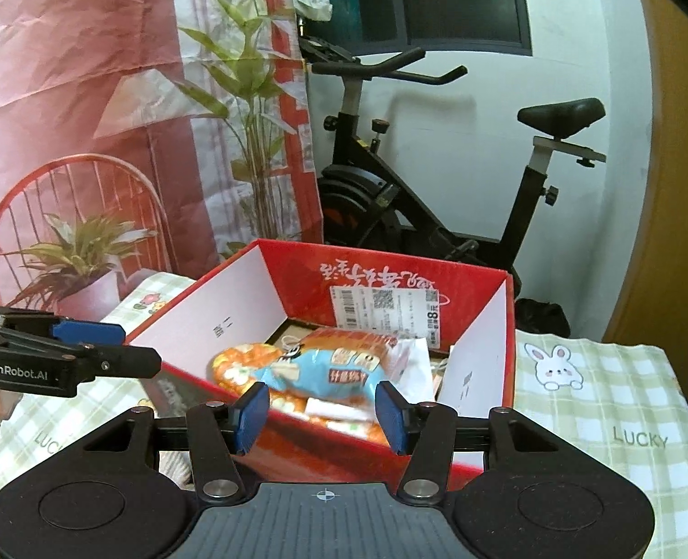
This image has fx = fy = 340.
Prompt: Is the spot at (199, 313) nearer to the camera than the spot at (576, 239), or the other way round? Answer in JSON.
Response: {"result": "spot at (199, 313)"}

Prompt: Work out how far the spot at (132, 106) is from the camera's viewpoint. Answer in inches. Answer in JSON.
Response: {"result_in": 20.0}

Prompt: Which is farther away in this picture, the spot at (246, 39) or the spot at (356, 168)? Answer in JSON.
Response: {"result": "spot at (356, 168)"}

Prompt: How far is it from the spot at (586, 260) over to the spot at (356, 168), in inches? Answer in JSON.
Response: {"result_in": 34.3}

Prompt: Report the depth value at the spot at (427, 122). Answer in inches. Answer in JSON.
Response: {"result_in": 44.1}

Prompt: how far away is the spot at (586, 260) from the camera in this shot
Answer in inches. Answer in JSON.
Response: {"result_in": 39.1}

